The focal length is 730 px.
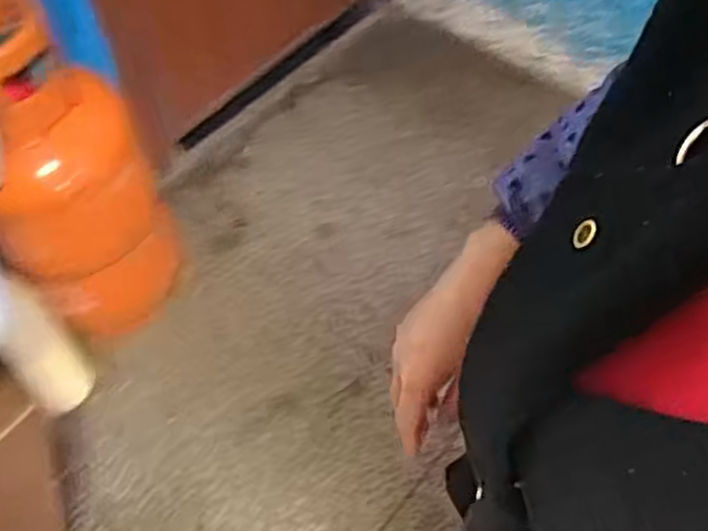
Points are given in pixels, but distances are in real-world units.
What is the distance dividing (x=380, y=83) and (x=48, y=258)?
3.225 feet

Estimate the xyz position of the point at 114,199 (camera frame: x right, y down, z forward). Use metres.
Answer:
(-0.402, -0.111, 1.243)

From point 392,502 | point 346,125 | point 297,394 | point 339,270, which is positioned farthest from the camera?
point 346,125

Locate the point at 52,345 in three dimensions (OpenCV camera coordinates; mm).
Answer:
(-528, 141, 1292)

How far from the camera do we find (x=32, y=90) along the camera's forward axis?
1053 mm

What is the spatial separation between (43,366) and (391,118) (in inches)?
38.50

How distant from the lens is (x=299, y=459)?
4.379 feet

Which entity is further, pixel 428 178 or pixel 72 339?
pixel 428 178

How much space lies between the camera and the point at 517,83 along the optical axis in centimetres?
186.2

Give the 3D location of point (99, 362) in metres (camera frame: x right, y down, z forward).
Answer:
(-0.474, 0.180, 1.373)

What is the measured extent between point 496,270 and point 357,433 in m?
0.955

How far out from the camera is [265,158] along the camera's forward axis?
1706mm

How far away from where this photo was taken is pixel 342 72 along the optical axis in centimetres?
187.1

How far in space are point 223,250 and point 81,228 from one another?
391 millimetres

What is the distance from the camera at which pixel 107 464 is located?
4.405ft

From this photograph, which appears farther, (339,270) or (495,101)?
(495,101)

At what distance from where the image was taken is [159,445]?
1.361 m

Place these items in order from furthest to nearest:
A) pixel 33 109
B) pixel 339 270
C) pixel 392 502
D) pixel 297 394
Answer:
1. pixel 339 270
2. pixel 297 394
3. pixel 392 502
4. pixel 33 109

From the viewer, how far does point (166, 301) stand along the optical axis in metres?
1.480

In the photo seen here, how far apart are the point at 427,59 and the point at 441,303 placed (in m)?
1.596

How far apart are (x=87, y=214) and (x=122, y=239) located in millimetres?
93

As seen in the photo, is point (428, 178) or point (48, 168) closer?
point (48, 168)

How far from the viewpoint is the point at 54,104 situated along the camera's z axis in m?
1.092
